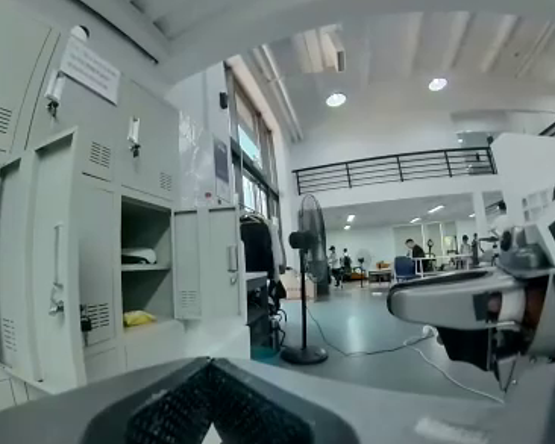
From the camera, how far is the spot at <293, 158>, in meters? 6.601 m or so.
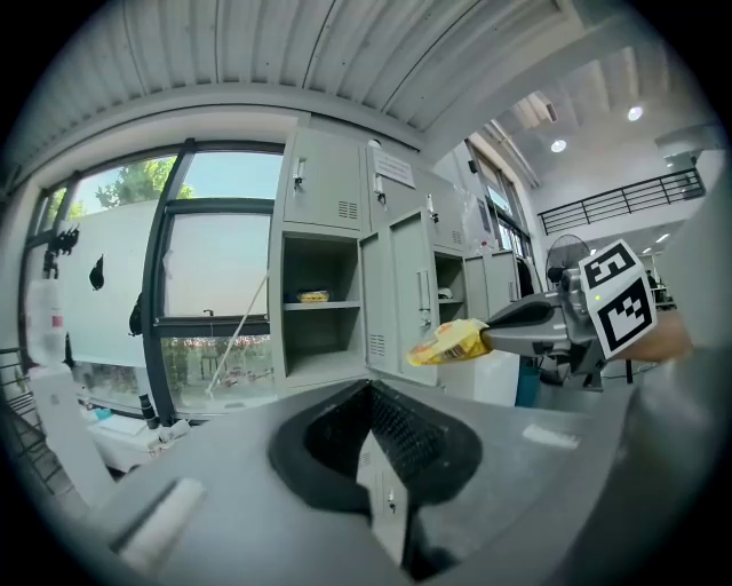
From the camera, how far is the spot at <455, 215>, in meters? 0.818 m or so.
